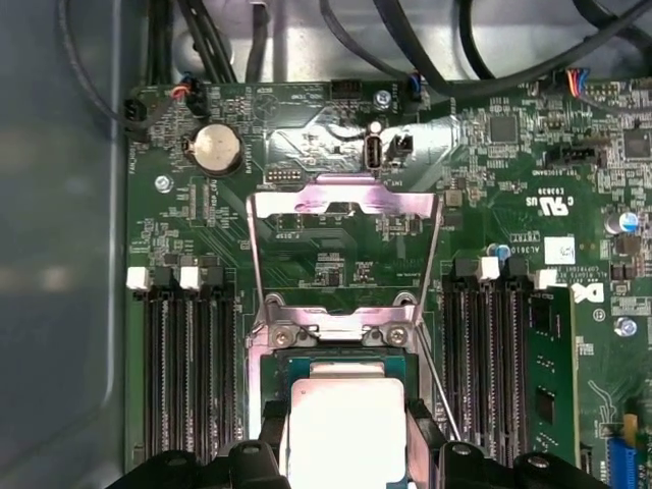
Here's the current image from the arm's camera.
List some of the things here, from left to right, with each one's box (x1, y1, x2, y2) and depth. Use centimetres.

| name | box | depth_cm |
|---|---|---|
| green motherboard | [125, 80, 652, 487] | 15.6 |
| black memory slot | [144, 290, 166, 459] | 16.6 |
| black memory slot | [165, 290, 186, 449] | 16.8 |
| black cable | [178, 0, 221, 84] | 18.6 |
| black cable | [188, 0, 237, 84] | 18.7 |
| black memory slot | [192, 296, 212, 464] | 16.8 |
| black memory slot | [212, 297, 235, 446] | 16.8 |
| black cable | [246, 3, 269, 83] | 19.0 |
| metal CPU socket bracket | [247, 174, 442, 435] | 16.5 |
| black cable | [320, 0, 406, 79] | 12.6 |
| black cable | [374, 0, 652, 98] | 15.9 |
| black memory slot | [442, 277, 464, 423] | 16.7 |
| black cable | [457, 0, 495, 79] | 18.0 |
| black memory slot | [465, 289, 488, 444] | 16.6 |
| black memory slot | [485, 285, 511, 465] | 16.5 |
| black memory slot | [510, 291, 530, 456] | 16.4 |
| blue connector | [607, 438, 638, 489] | 15.9 |

